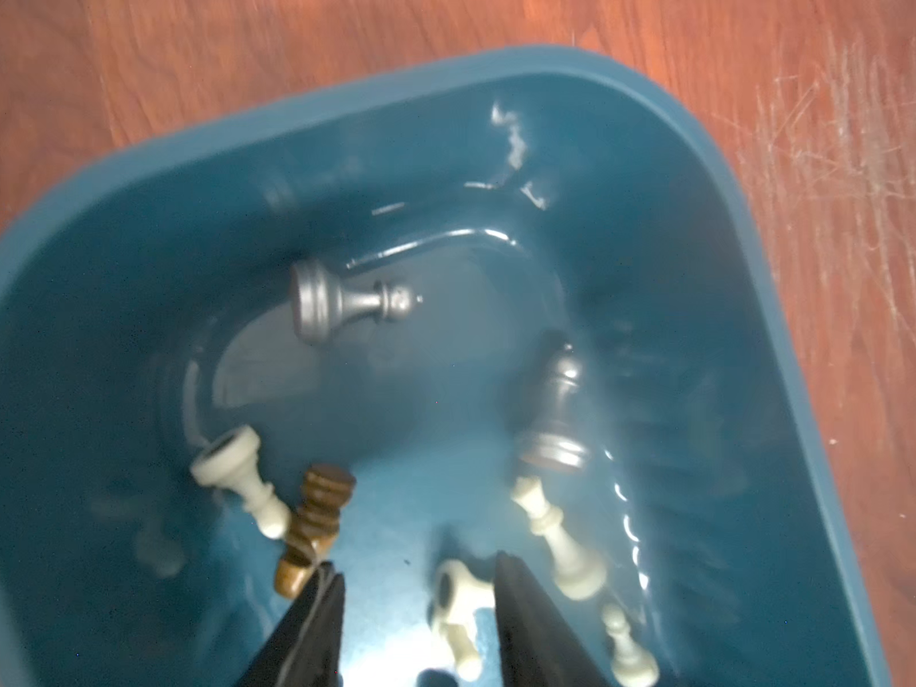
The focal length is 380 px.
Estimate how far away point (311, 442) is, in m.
0.132
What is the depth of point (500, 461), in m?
0.145
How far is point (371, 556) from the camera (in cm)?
13.6
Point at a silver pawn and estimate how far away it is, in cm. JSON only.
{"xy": [326, 304], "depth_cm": 12.1}
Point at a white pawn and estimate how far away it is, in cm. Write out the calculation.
Pixel: (577, 564)
Endpoints: (513, 489), (595, 592)
Size in pixels = √((595 - 513)² + (592 - 489)²) = 132 px
Real size ≈ 5.0 cm
Distance = focal length × real size / size in pixels = 380 × 5.0 / 132 = 14.4 cm
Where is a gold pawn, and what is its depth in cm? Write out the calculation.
Pixel: (330, 482)
Endpoints: (289, 525), (335, 539)
Size in pixels = √((335 - 289)² + (539 - 525)²) = 48 px
Real size ≈ 1.6 cm
Distance = focal length × real size / size in pixels = 380 × 1.6 / 48 = 12.7 cm
